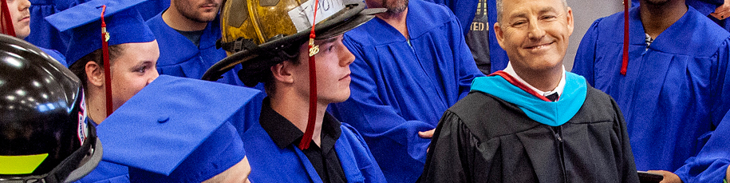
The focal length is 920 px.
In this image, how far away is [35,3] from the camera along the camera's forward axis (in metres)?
4.94

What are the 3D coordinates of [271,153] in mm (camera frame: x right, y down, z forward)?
(-213, 143, 2177)

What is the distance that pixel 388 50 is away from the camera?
141 inches

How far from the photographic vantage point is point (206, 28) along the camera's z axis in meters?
3.90

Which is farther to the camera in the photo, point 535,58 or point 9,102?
point 535,58

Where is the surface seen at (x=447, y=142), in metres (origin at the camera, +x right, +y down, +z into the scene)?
(0.22, 0.13, 2.38)

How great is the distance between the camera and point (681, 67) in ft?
10.2

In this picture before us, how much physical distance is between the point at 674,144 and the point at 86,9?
2.04 meters

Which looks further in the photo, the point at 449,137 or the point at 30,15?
the point at 30,15

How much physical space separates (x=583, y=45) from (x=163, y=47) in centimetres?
166

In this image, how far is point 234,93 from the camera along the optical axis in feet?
6.42

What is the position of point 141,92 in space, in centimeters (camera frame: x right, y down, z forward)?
(-47, 0, 203)

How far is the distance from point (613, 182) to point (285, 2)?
98 cm

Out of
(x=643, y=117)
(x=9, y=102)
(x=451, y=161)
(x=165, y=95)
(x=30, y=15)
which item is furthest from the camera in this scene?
(x=30, y=15)

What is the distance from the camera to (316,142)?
2278 millimetres

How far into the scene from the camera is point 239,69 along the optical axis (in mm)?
2295

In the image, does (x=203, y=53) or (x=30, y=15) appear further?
(x=30, y=15)

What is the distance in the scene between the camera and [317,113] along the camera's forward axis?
2252 mm

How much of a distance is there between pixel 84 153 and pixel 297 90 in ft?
2.16

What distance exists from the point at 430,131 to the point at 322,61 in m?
1.02

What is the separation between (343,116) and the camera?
3359 millimetres

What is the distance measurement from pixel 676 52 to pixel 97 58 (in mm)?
1944

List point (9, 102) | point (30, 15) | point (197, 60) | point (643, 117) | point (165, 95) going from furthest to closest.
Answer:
point (30, 15)
point (197, 60)
point (643, 117)
point (165, 95)
point (9, 102)
